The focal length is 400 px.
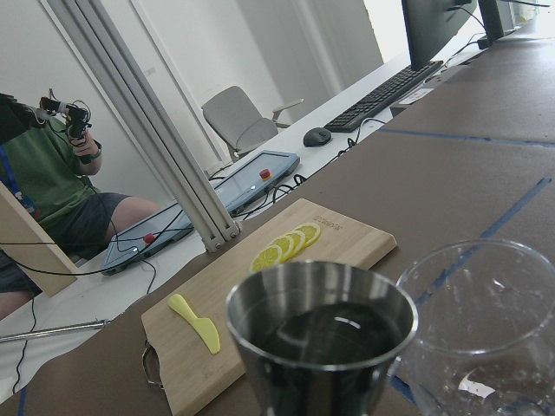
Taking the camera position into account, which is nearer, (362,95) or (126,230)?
(126,230)

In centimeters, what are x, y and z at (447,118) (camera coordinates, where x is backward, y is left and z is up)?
(-75.2, -31.5, 17.2)

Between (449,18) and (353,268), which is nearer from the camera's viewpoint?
(353,268)

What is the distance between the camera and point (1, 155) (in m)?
1.447

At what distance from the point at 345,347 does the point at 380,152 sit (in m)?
0.609

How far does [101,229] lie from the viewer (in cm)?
147.7

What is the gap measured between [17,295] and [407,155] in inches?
51.36

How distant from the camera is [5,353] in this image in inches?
40.40

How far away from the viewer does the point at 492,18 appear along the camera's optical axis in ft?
3.308

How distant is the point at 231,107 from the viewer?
2.217m

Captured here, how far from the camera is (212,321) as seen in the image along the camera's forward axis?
53.0 centimetres

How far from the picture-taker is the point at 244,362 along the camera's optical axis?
0.181m

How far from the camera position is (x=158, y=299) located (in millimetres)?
680

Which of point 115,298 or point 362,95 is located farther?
point 362,95

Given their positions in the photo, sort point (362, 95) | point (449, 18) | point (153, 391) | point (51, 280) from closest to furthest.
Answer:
1. point (153, 391)
2. point (449, 18)
3. point (51, 280)
4. point (362, 95)

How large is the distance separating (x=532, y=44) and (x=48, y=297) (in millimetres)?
1416

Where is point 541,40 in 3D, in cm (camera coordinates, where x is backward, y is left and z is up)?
(-85.7, -56.4, 36.4)

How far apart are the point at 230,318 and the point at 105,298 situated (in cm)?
94.7

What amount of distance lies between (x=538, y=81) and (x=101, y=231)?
1386 mm

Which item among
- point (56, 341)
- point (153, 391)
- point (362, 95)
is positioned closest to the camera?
point (153, 391)

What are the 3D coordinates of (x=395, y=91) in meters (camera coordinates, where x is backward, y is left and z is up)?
(-1.270, -0.371, 0.375)

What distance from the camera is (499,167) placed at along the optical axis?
556 millimetres

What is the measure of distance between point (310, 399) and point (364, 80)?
162.6 cm
